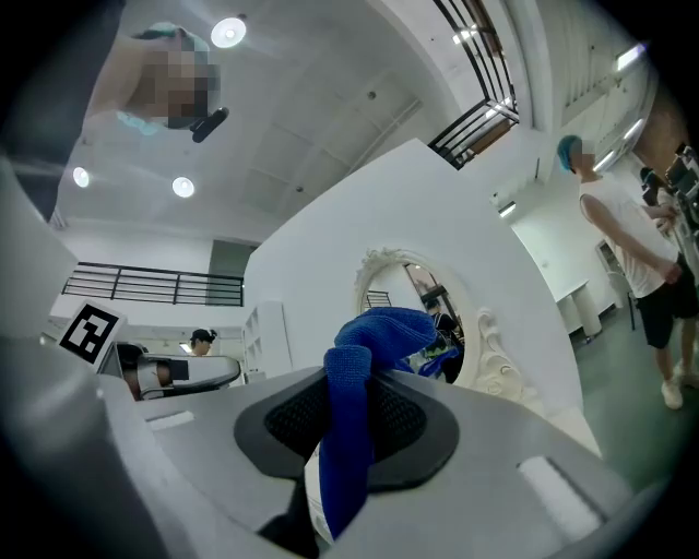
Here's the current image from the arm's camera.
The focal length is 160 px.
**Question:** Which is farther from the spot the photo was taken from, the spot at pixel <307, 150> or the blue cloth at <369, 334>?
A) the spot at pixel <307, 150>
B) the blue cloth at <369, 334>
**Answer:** A

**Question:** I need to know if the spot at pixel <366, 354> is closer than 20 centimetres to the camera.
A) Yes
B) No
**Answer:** A

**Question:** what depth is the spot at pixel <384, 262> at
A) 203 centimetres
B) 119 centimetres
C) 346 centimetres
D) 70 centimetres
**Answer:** D

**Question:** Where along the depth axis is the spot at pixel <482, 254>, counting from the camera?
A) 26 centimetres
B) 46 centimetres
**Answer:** B

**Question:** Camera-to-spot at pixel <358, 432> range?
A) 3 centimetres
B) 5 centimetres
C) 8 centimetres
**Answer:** C

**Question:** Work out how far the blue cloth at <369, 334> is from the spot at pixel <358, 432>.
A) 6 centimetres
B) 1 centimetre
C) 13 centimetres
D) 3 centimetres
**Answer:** A

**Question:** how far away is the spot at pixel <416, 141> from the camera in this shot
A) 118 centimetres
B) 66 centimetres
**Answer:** B

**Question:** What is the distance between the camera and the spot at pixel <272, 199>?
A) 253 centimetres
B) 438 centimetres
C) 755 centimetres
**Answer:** B

